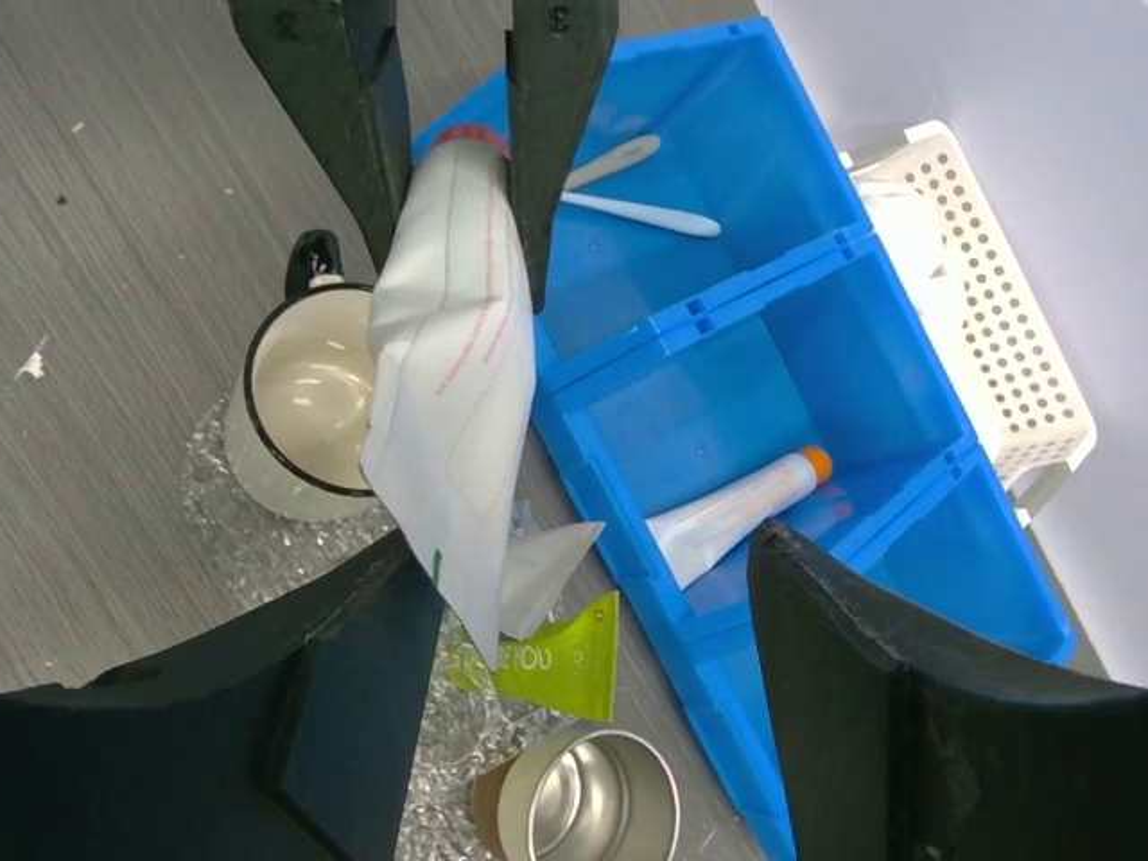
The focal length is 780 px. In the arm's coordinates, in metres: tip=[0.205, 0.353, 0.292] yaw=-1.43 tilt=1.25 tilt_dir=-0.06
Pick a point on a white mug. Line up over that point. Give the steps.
White mug: pixel (296, 411)
Going straight down, the gripper lands at: (307, 632)
Offset right in the image ≈ -0.024 m
Offset up in the image ≈ 0.095 m
Image right, in the arm's axes = (cos(yaw), sin(yaw)) = (cos(-1.43), sin(-1.43)) = (0.140, -0.990)
Image up, in the arm's axes = (-sin(yaw), cos(yaw)) = (0.990, 0.140)
Move = offset right · image right + offset up · image up = -0.024 · (0.140, -0.990) + 0.095 · (0.990, 0.140) = (0.091, 0.037) m
New position = tip + move = (0.205, 0.353) + (0.091, 0.037) = (0.296, 0.390) m
Distance to move = √(0.091² + 0.037²) = 0.098 m
Lined up before moving (within 0.02 m)? 0.098 ≥ 0.02, so no
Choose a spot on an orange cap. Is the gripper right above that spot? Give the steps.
Orange cap: pixel (809, 452)
Going straight down, the gripper lands at: (307, 632)
Offset right in the image ≈ 0.308 m
Offset up in the image ≈ 0.129 m
Image right, in the arm's axes = (cos(yaw), sin(yaw)) = (cos(-1.43), sin(-1.43)) = (0.140, -0.990)
Image up, in the arm's axes = (-sin(yaw), cos(yaw)) = (0.990, 0.140)
Move = offset right · image right + offset up · image up = 0.308 · (0.140, -0.990) + 0.129 · (0.990, 0.140) = (0.171, -0.287) m
New position = tip + move = (0.205, 0.353) + (0.171, -0.287) = (0.376, 0.066) m
Distance to move = √(0.171² + (-0.287)²) = 0.334 m
Lined up (within 0.02 m)? 0.334 ≥ 0.02, so no
